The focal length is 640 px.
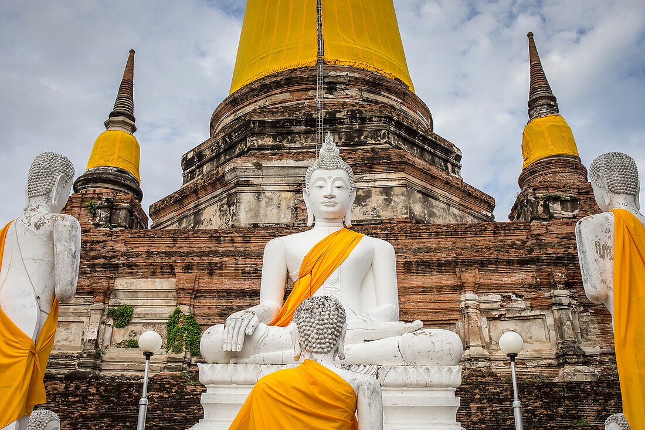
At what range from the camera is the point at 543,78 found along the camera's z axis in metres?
18.5

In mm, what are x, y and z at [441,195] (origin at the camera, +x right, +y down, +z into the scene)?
(2983, -484, 15938)

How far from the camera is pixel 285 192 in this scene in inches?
599

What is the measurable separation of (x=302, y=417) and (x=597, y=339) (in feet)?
32.7

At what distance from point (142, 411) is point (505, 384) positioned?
5198mm

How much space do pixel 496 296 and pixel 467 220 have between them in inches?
185

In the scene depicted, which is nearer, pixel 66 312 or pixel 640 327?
pixel 640 327

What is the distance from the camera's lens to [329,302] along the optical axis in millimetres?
3400

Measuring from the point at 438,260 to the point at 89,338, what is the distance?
6664 mm

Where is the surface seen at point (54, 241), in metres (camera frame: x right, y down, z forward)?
(-2.14, 0.21, 5.08)

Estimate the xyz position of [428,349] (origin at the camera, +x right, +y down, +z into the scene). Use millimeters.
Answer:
(796, 1009, 4793)

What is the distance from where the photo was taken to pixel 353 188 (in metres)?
6.57

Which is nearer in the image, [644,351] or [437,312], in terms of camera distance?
[644,351]

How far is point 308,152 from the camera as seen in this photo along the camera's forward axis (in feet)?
51.4

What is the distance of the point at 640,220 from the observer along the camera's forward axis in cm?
508

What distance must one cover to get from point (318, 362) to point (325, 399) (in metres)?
0.28

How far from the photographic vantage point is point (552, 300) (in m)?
11.7

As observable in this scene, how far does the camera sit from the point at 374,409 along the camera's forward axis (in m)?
3.24

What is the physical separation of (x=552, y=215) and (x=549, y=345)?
10.4 ft

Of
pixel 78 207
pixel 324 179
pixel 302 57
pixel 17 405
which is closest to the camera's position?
pixel 17 405

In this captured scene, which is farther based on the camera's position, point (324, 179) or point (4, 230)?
point (324, 179)

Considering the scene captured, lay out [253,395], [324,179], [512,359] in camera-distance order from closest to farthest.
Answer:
[253,395]
[324,179]
[512,359]

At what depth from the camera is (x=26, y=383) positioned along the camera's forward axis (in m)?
4.53
